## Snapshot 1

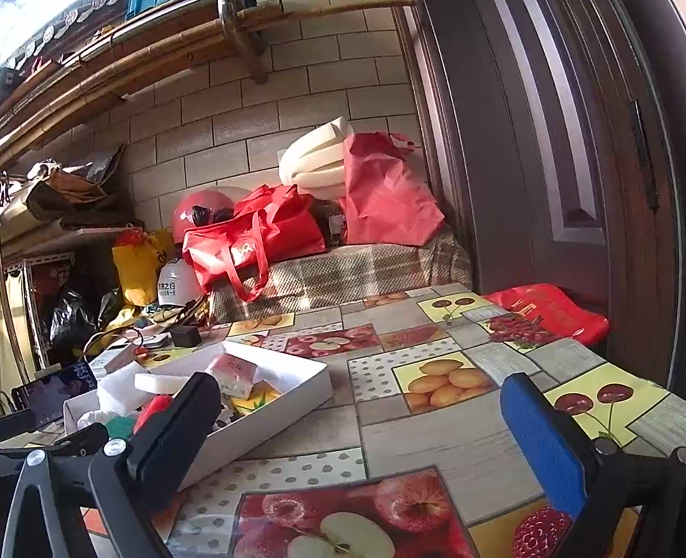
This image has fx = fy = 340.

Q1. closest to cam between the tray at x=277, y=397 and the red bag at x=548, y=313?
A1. the tray

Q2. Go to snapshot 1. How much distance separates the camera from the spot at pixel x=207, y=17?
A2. about 74.5 cm

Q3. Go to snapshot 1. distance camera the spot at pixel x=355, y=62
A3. about 115.6 cm

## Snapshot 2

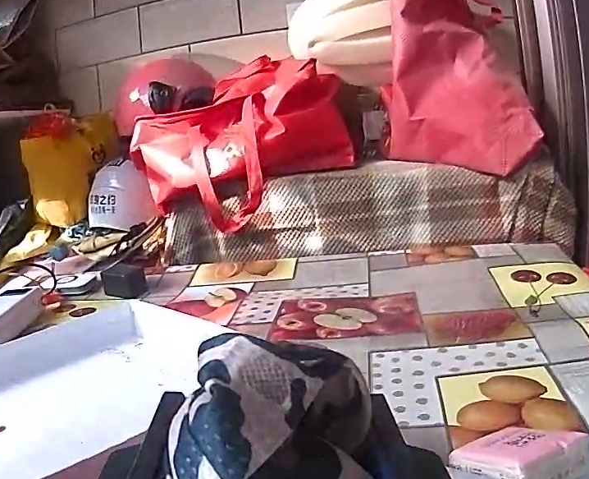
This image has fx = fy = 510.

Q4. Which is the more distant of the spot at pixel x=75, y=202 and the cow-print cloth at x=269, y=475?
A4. the spot at pixel x=75, y=202

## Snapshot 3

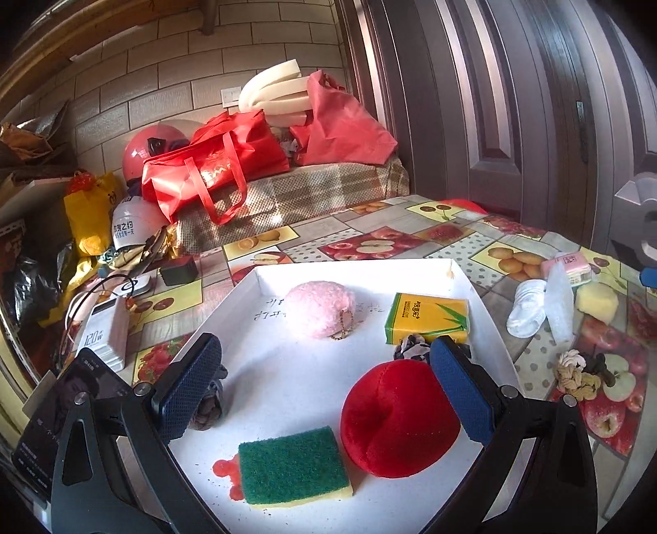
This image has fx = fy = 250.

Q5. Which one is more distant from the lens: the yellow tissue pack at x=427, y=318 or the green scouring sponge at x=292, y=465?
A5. the yellow tissue pack

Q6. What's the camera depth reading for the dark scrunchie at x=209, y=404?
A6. about 15.8 cm

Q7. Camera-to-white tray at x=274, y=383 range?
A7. about 19.6 cm

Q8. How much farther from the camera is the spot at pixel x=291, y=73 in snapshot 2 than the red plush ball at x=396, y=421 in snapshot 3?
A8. 78.9 cm

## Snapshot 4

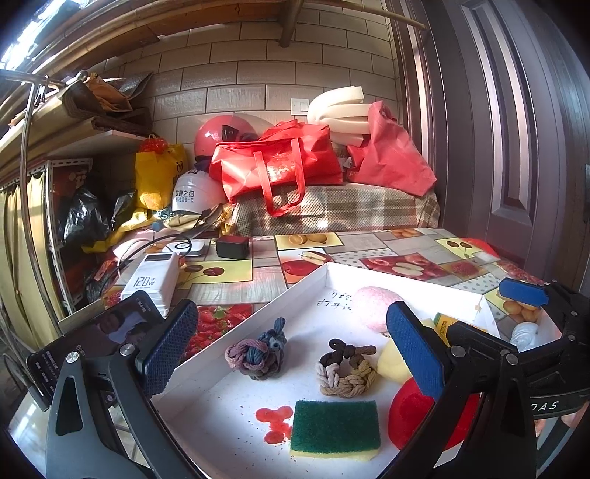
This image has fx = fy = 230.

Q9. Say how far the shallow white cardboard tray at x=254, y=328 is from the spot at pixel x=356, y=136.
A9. about 78.9 cm

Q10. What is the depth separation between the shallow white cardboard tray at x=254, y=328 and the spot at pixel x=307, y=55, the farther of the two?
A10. about 62.1 cm

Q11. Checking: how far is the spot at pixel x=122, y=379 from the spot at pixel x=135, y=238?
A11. about 82.1 cm

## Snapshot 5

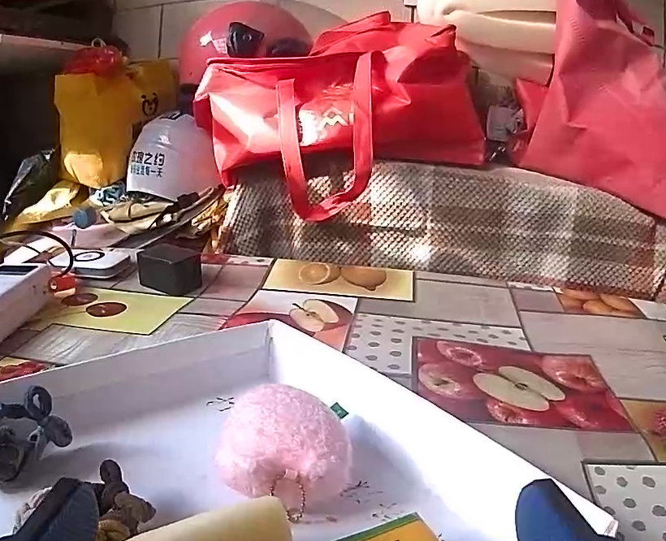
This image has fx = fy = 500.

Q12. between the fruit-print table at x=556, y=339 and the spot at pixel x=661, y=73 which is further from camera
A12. the spot at pixel x=661, y=73

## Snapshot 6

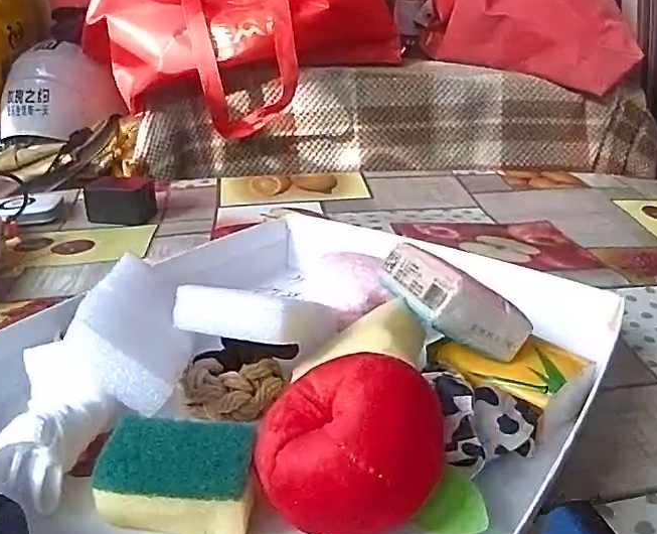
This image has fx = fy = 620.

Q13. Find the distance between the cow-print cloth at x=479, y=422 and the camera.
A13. about 23.8 cm

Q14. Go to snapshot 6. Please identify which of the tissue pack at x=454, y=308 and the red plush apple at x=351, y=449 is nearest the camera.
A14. the red plush apple

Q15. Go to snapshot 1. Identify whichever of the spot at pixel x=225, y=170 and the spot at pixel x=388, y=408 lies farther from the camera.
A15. the spot at pixel x=225, y=170

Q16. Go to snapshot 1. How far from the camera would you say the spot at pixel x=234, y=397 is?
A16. about 34.6 cm

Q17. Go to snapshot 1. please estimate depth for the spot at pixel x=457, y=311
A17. about 60.1 cm

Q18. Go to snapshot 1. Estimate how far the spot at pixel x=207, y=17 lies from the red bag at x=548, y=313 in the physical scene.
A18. about 128.4 cm

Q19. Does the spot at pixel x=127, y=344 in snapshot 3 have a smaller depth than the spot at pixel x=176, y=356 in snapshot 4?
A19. no

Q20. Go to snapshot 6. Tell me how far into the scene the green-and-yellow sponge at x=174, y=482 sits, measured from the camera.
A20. about 20.3 cm

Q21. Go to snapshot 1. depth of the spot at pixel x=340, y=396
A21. about 39.0 cm

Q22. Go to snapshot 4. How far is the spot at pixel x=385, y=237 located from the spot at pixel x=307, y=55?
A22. about 95.6 cm

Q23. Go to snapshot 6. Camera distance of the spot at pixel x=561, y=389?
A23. about 26.8 cm

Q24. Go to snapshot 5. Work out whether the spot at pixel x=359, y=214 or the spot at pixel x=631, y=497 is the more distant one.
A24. the spot at pixel x=359, y=214

